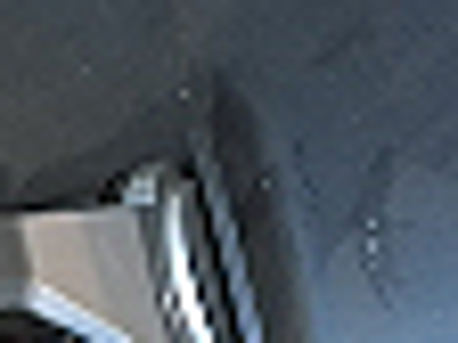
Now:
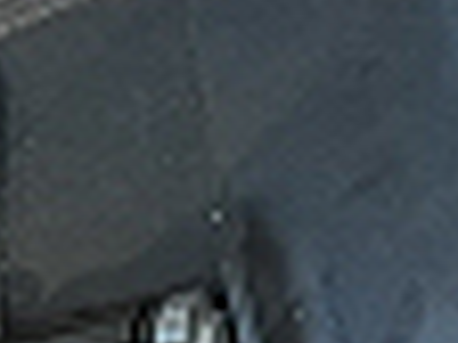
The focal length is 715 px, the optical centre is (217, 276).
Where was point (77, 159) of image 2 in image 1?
[40, 43]
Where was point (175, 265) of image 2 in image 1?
[145, 146]
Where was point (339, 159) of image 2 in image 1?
[306, 24]
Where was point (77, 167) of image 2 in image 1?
[40, 51]
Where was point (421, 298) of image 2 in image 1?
[391, 161]
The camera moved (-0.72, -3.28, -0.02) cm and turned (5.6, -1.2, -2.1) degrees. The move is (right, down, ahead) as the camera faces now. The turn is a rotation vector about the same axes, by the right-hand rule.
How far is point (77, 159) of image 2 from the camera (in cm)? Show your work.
Same point in image 1: (40, 43)
Lens distortion: small
Corrected for the turn = (40, 43) rotated by (-5.6, 1.2, 2.1) degrees = (67, 113)
Disparity in y = 113 − 159 = -46 px
Pixels from centre = 113 − 276 = -163 px
Depth = (focal length × move down − pixels from centre × move ahead) ÷ disparity = (715 × (-3.28) − (-163) × (-0.02)) ÷ (-46) = (-2345.2 − 3.26) ÷ (-46) = -2348.46 ÷ (-46) = 51.1 cm
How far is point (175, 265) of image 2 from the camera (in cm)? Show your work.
Same point in image 1: (145, 146)
Lens distortion: small
Corrected for the turn = (145, 146) rotated by (-5.6, 1.2, 2.1) degrees = (164, 215)
Disparity in y = 215 − 265 = -50 px
Pixels from centre = 215 − 276 = -61 px
Depth = (focal length × move down − pixels from centre × move ahead) ÷ disparity = (715 × (-3.28) − (-61) × (-0.02)) ÷ (-50) = (-2345.2 − 1.22) ÷ (-50) = -2346.42 ÷ (-50) = 46.9 cm
